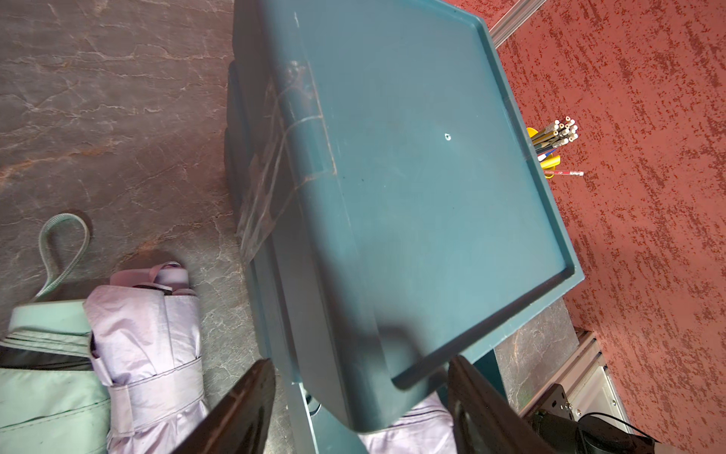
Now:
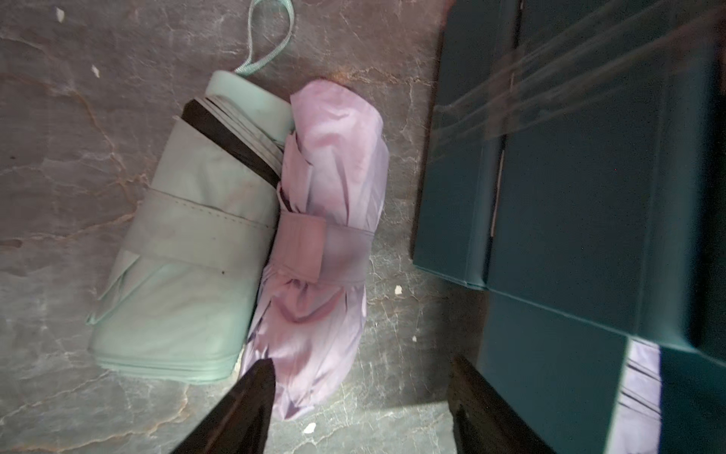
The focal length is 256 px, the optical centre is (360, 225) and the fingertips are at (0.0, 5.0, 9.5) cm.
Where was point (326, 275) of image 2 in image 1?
[147, 421]
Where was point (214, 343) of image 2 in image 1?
out of view
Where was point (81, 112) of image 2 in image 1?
out of view
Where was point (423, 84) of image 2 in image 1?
[226, 215]
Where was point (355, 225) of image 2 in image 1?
[164, 369]
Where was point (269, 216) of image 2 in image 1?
[96, 394]
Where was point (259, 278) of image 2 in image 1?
[104, 446]
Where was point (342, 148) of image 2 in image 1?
[129, 326]
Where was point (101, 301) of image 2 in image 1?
out of view
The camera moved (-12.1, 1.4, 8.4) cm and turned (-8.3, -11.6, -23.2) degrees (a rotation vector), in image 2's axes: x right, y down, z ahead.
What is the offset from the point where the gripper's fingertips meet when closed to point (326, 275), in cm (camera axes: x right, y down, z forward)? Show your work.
In image 1: (147, 421)
Lens distortion: small
Corrected for the turn = (147, 421) rotated by (8.3, 11.6, 23.2) degrees = (193, 279)
Parallax in x = 193 - 326 = -133 px
Pixels from centre = 193 - 360 = -167 px
Depth = (focal length · move right - pixels from centre · move ahead) / parallax = (256 · (-12.1) - (-167) · 8.4) / (-133) = (-3097.6 - (-1402.8)) / (-133) = -1694.8 / (-133) = 12.7 cm
Right of the camera = (x - centre x) · depth / focal length = (326 - 360) · 12.7 / 256 = -1.7 cm
Down from the camera = (y - centre y) · depth / focal length = (275 - 225) · 12.7 / 256 = 2.5 cm
From the fingertips = (right, down, depth) - fingertips = (-1.7, 2.5, 12.7) - (0.0, 5.0, 9.5) = (-1.7, -2.5, 3.2) cm
Is that point where the fingertips would close? no
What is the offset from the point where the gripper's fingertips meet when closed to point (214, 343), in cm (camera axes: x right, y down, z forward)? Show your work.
In image 1: out of view, so can't triangulate
Depth by eye ≈ 13.5 cm
Right of the camera ≈ -7.7 cm
Down from the camera ≈ 5.9 cm
From the fingertips = (right, down, depth) - fingertips = (-7.7, 5.9, 13.5) - (0.0, 5.0, 9.5) = (-7.7, 0.9, 4.0) cm
Is that point where the fingertips would close? no
